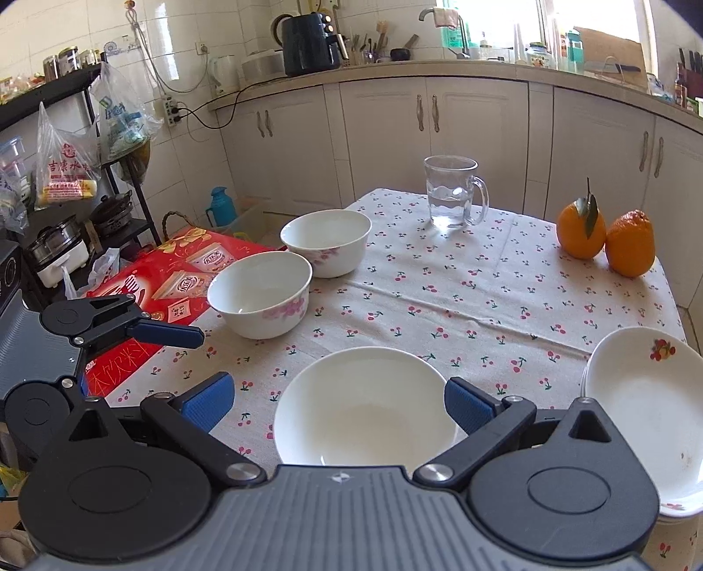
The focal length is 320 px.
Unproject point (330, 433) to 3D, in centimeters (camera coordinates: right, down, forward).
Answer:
(-0.8, 9.7, 22.9)

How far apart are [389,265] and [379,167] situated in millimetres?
1024

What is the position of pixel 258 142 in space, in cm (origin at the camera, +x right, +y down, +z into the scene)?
(-43.3, -84.0, 154.5)

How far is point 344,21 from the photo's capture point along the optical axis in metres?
1.28

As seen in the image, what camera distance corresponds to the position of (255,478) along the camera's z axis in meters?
0.05

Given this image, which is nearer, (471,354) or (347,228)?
(471,354)

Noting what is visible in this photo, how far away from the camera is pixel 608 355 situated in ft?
0.67

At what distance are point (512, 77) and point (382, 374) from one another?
1.05 metres

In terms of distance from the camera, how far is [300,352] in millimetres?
307

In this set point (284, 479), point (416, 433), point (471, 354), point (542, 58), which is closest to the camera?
point (284, 479)

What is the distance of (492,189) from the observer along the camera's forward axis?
106.5 cm

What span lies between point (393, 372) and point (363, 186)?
1.28m

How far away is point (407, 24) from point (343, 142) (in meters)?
0.77

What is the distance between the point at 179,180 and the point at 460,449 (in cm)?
185.6

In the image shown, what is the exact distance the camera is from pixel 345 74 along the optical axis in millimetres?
1055

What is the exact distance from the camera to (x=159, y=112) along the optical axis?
127.7 centimetres

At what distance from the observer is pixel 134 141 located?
89.9 centimetres

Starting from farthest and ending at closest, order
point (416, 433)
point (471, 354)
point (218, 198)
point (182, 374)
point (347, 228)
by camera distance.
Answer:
point (218, 198) → point (347, 228) → point (182, 374) → point (471, 354) → point (416, 433)

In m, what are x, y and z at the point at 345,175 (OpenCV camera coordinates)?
(0.023, -0.570, 1.402)

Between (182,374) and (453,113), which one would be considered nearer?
(182,374)

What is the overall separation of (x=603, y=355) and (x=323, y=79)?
135.5 cm

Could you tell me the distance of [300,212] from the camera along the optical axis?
169.0 centimetres

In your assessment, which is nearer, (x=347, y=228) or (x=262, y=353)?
(x=262, y=353)
